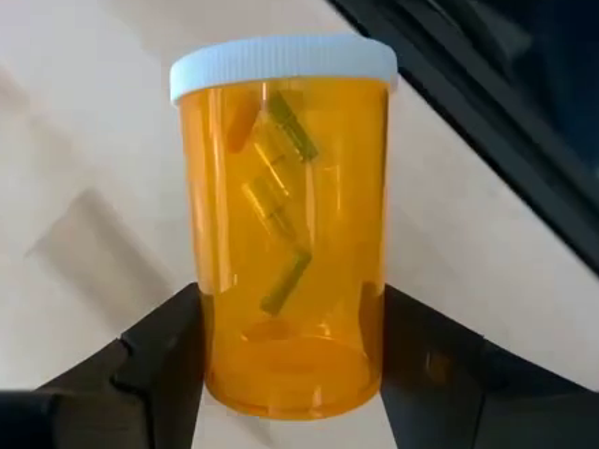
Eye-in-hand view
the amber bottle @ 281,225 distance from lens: 0.08 m.
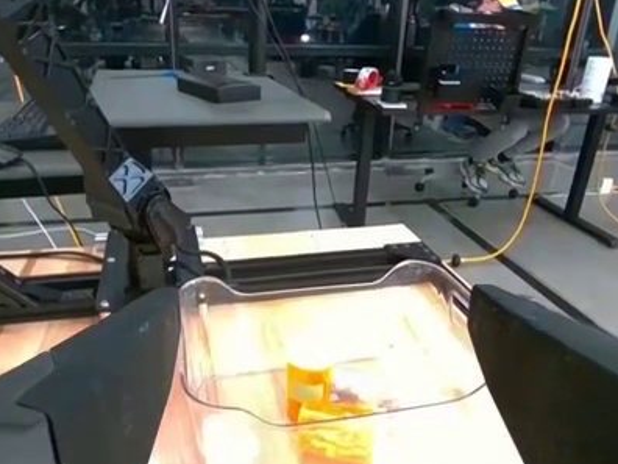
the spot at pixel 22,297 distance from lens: 0.53 m.
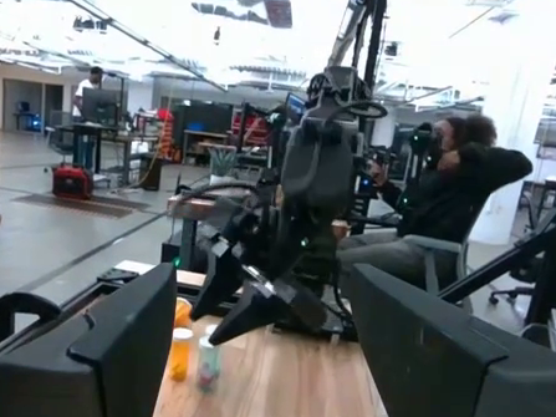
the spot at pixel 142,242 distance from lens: 3.69 m.
